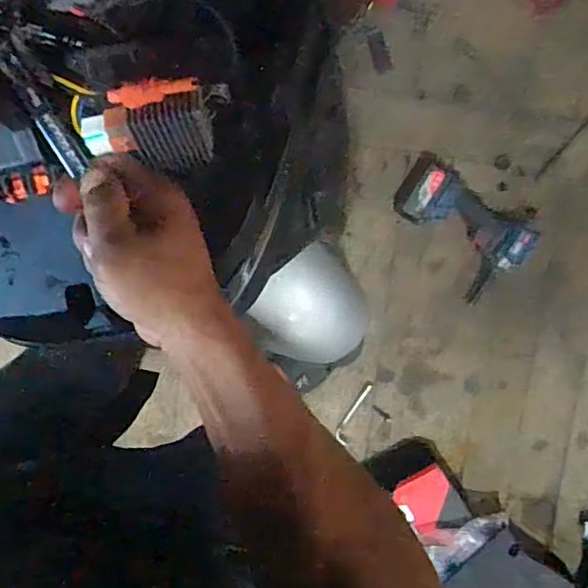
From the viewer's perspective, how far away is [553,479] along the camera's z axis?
1182mm

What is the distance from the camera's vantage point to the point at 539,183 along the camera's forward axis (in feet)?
3.340

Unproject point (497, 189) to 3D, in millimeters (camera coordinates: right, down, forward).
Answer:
(351, -181, 1044)

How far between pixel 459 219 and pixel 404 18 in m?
0.368

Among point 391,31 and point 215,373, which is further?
point 391,31

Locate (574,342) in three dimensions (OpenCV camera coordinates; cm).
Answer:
(49.9, 8.5, 107.5)

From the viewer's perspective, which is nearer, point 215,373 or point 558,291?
point 215,373

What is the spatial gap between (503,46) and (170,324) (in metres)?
0.920

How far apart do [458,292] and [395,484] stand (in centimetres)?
37.7

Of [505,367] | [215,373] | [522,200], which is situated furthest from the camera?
[505,367]

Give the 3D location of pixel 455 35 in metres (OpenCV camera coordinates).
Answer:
(0.280, -0.446, 1.044)

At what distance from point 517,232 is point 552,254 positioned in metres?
0.082

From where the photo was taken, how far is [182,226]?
34.0 cm

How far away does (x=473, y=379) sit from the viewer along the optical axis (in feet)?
3.766

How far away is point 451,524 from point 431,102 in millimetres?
759

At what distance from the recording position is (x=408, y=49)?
1070mm

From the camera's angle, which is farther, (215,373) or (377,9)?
(377,9)

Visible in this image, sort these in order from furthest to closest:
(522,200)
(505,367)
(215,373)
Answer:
(505,367), (522,200), (215,373)

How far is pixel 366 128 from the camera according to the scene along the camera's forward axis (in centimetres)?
109.9

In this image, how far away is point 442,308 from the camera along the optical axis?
1126mm

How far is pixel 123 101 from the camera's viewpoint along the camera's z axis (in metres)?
0.317

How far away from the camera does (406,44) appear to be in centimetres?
107.1

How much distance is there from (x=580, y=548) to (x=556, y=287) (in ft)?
1.701
